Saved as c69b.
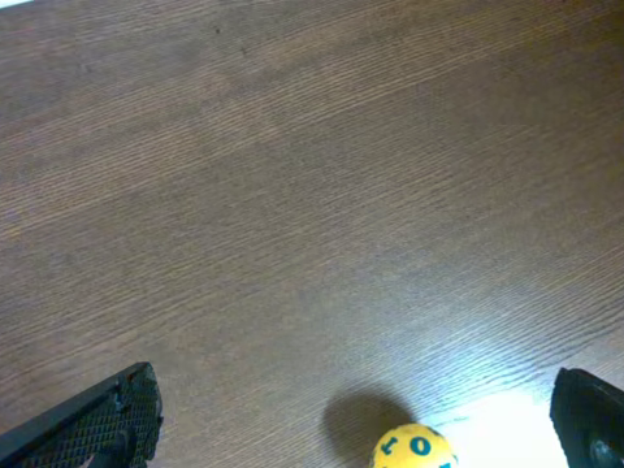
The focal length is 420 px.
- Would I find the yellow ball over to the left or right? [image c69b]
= right
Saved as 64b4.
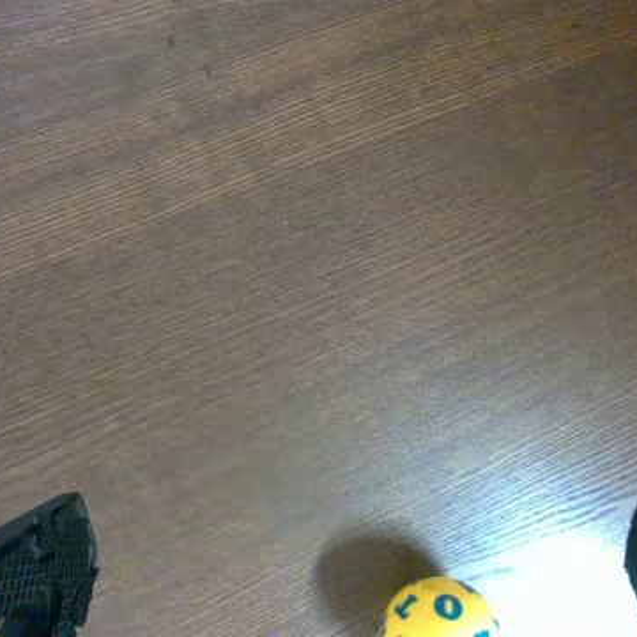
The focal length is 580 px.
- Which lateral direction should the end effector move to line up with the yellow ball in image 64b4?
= right
